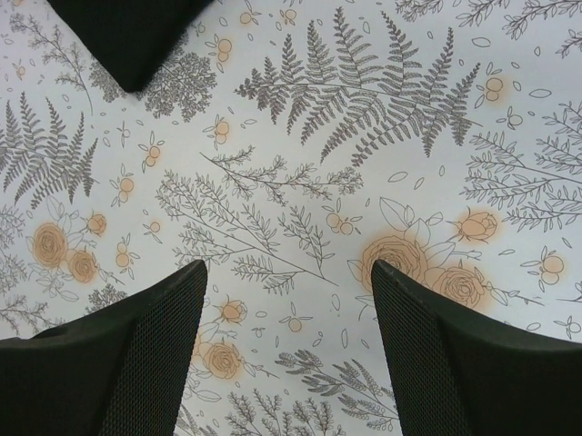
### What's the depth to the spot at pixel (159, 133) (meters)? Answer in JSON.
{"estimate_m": 0.276}

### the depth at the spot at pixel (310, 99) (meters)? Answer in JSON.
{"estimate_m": 0.241}

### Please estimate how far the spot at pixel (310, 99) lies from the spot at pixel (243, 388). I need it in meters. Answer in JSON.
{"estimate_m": 0.211}

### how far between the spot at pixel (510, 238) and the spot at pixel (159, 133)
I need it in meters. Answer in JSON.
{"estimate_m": 0.253}

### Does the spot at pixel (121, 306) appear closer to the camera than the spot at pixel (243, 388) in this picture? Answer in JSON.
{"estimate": true}

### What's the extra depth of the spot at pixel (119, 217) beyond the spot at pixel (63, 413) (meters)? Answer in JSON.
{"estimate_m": 0.227}

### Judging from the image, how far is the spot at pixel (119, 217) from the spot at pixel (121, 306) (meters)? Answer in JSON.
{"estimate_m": 0.216}

